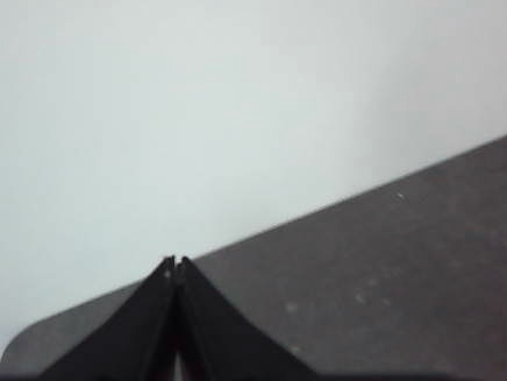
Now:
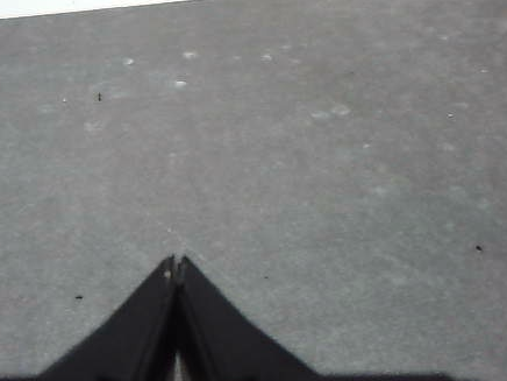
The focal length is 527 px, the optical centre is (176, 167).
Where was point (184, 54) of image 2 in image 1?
[280, 307]
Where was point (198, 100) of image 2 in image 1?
hidden
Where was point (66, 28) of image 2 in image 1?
hidden
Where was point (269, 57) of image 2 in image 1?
[354, 298]
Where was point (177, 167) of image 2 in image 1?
out of view
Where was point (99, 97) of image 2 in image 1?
hidden
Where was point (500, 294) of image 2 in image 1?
out of view
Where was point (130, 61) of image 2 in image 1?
hidden
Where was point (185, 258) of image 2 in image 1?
on the gripper
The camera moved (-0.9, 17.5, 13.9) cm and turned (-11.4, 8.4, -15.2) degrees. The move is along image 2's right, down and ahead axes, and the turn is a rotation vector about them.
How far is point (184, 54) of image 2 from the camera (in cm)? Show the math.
Same point in image 1: (280, 307)
Lens distortion: small
With the camera's turn undone = (280, 307) rotated by (11.4, -8.4, 15.2) degrees = (175, 210)
Disparity in y = 210 - 54 = 156 px
Pixels from centre = 210 - 167 = 43 px
Depth = (focal length * move down - pixels from centre * move ahead) / disparity = (527 * 17.5 - 43 * 13.9) / 156 = (9222.5 - 597.7) / 156 = 8624.8 / 156 = 55.3 cm
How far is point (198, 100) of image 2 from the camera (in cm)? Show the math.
Same point in image 1: hidden, so can't triangulate
Depth ≈ 46.4 cm
